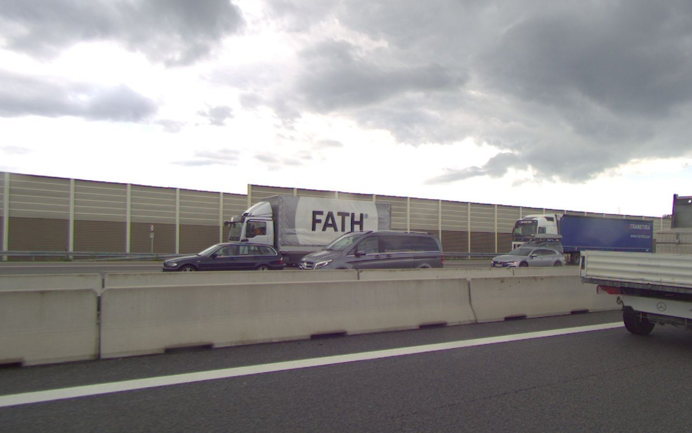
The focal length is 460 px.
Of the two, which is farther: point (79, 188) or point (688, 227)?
point (79, 188)

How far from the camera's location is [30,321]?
5.25 m

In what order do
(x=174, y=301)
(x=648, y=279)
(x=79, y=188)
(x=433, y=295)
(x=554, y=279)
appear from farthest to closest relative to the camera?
(x=79, y=188)
(x=433, y=295)
(x=174, y=301)
(x=554, y=279)
(x=648, y=279)

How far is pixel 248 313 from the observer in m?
6.46

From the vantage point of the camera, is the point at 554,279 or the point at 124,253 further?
the point at 124,253

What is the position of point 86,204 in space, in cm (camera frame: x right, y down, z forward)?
(-2027, -91, 3668)

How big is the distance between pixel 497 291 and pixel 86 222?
118 feet

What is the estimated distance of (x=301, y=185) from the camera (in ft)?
132

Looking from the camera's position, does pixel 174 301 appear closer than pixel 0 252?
Yes

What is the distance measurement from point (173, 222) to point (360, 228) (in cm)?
2324

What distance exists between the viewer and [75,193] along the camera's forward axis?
3620 centimetres

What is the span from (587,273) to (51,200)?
3902 cm

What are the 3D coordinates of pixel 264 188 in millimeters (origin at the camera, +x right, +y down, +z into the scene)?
(-6750, -2233, 38679)

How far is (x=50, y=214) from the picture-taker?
35050 mm

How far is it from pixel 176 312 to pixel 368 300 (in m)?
2.94

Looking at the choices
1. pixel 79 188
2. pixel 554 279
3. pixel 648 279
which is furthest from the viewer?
pixel 79 188

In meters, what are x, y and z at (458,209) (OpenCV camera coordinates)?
(11.96, -0.72, 49.05)

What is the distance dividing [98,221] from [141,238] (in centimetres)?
350

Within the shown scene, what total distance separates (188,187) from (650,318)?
40.9 metres

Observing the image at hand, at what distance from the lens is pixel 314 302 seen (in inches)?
274

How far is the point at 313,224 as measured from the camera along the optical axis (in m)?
22.2

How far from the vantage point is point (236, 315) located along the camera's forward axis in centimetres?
635

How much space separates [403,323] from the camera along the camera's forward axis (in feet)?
24.7
